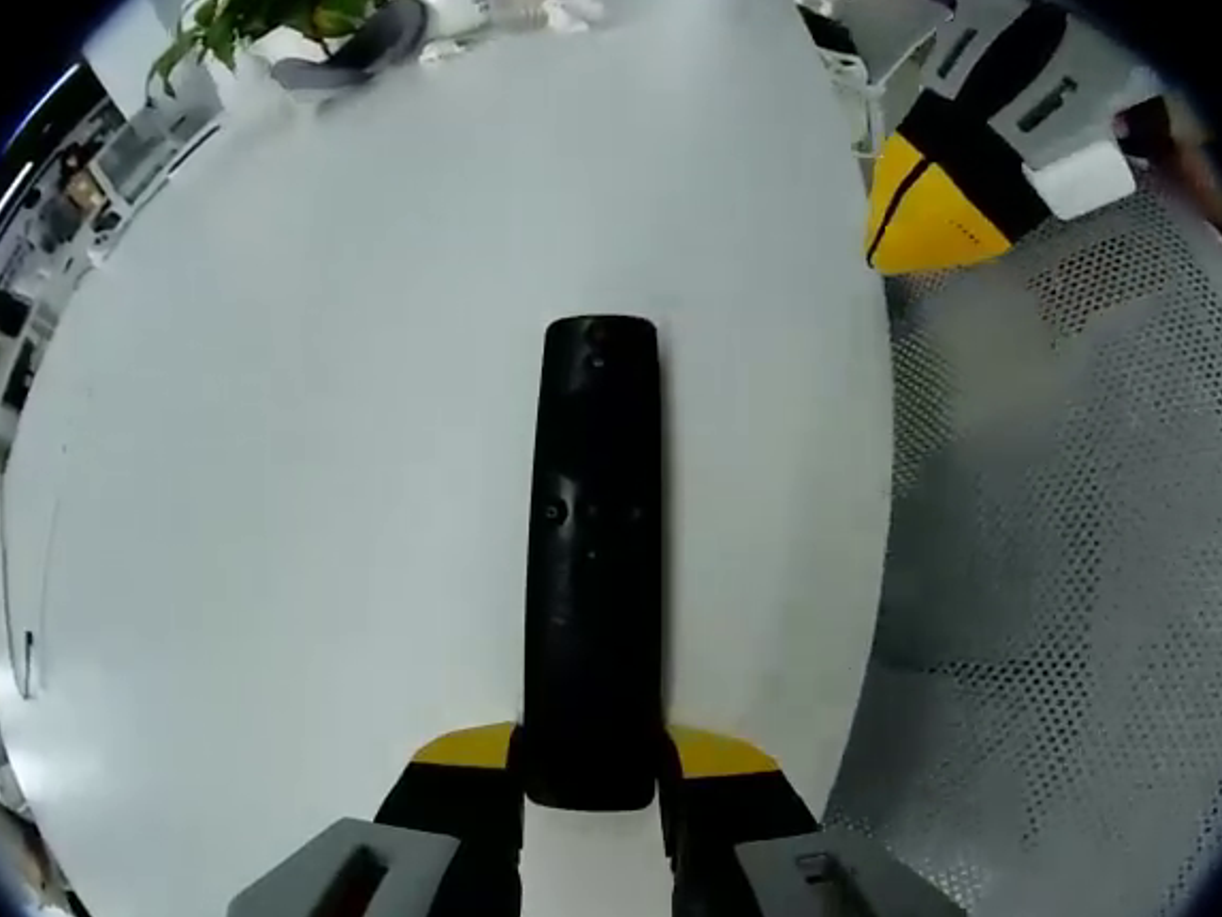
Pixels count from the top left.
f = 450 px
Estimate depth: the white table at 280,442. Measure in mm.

150 millimeters

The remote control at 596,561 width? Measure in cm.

3.4 centimeters

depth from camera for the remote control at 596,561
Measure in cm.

11.2 centimeters

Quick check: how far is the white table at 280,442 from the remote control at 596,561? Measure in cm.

14.2 centimeters

